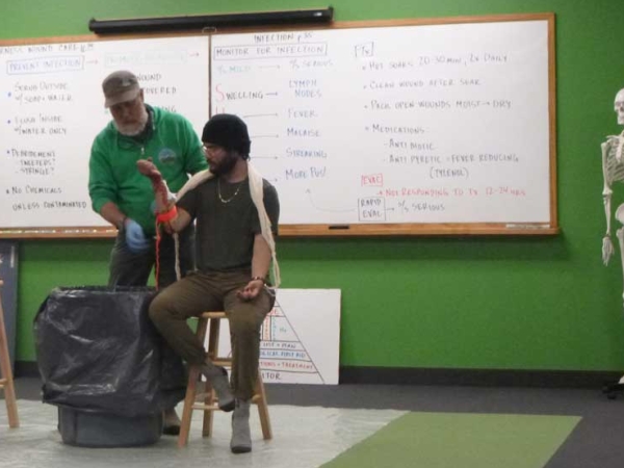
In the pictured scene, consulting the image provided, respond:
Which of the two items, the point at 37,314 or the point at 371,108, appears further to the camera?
the point at 371,108

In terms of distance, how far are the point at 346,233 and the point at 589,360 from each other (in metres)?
1.40

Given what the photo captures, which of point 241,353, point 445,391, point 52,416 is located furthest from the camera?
point 445,391

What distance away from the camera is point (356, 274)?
6.45 metres

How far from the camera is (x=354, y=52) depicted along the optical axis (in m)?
6.39

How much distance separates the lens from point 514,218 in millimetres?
6194

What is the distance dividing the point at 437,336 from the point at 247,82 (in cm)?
170

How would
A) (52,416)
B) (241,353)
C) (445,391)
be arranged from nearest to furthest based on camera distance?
(241,353), (52,416), (445,391)

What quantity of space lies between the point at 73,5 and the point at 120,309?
119 inches

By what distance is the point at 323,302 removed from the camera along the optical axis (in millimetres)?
6460

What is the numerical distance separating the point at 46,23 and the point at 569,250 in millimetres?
3179

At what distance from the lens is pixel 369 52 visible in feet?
20.9

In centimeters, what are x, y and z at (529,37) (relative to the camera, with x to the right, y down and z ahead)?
(112, -100, 618)

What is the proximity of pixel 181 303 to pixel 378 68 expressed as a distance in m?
2.46

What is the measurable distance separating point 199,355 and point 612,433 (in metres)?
1.68

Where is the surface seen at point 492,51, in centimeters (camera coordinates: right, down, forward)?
(93, -94, 623)

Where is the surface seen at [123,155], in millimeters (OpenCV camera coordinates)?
(-744, -309, 4699)

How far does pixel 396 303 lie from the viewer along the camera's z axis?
21.0 ft

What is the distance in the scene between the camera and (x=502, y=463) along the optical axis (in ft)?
13.4

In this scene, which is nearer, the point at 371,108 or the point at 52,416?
the point at 52,416

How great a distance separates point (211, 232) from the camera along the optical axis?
14.8ft

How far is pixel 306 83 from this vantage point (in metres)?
6.42

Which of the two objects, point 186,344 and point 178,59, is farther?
point 178,59
